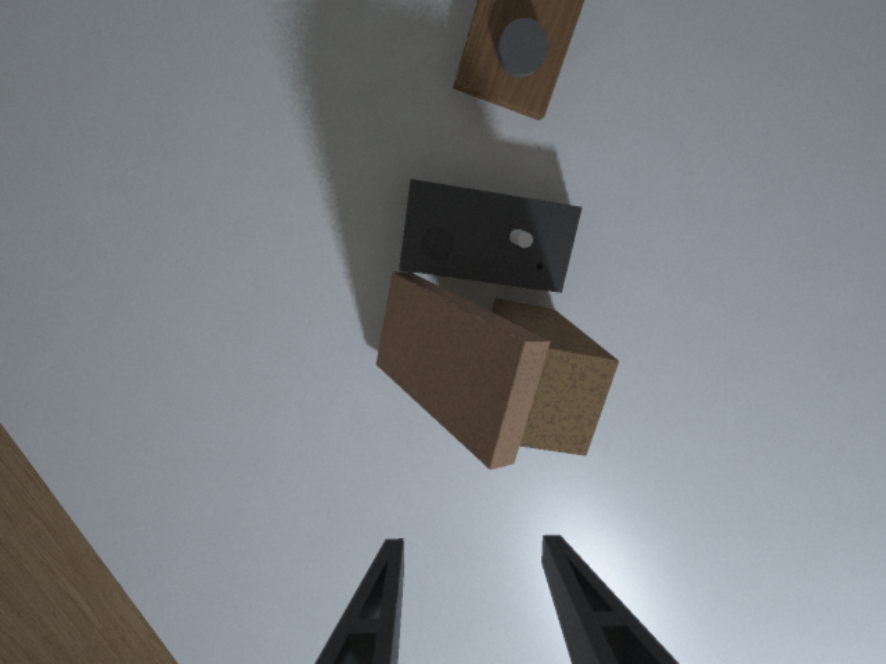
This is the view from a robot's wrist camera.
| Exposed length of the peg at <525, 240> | 0.025 m |
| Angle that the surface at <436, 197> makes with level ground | 0 deg |
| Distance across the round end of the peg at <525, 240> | 0.011 m |
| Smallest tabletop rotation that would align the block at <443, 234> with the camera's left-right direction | 9 deg |
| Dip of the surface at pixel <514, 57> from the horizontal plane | 0 deg |
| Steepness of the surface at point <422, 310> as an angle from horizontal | 60 deg |
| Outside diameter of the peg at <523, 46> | 0.033 m |
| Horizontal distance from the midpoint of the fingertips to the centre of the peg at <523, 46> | 0.189 m |
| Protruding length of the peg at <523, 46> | 0.009 m |
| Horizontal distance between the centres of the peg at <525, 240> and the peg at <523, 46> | 0.124 m |
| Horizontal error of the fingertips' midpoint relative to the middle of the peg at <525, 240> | 0.085 m |
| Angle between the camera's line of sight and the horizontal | 72 deg |
